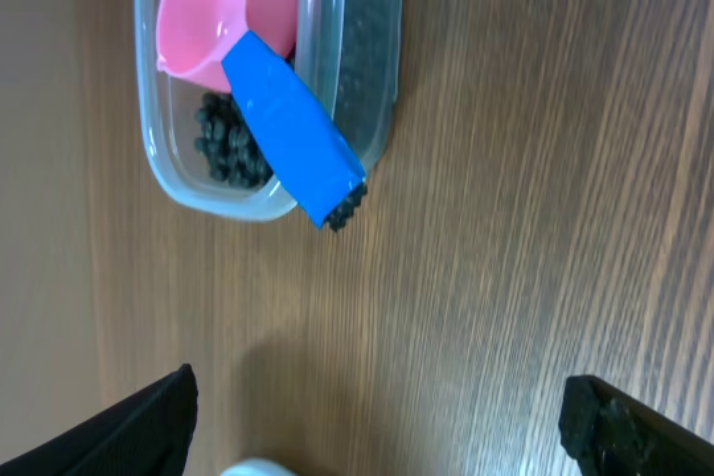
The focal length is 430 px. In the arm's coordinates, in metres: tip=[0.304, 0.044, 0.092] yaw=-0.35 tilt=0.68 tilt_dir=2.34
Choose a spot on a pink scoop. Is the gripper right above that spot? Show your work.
Pink scoop: pixel (200, 27)
Spot straight below the gripper: (534, 291)
Offset right in the image ≈ -0.130 m
Offset up in the image ≈ 0.112 m
Image right, in the arm's axes = (cos(yaw), sin(yaw)) = (cos(-0.35), sin(-0.35)) = (0.939, -0.343)
Image up, in the arm's axes = (-sin(yaw), cos(yaw)) = (0.343, 0.939)
Move = offset right * image right + offset up * image up = -0.130 * (0.939, -0.343) + 0.112 * (0.343, 0.939) = (-0.084, 0.150) m
Goal = tip + move = (0.304, 0.044) + (-0.084, 0.150) = (0.220, 0.194) m
Length of the move = sqrt((-0.084)^2 + 0.150^2) = 0.172 m
Lined up (within 0.02 m)? 0.172 >= 0.02, so no
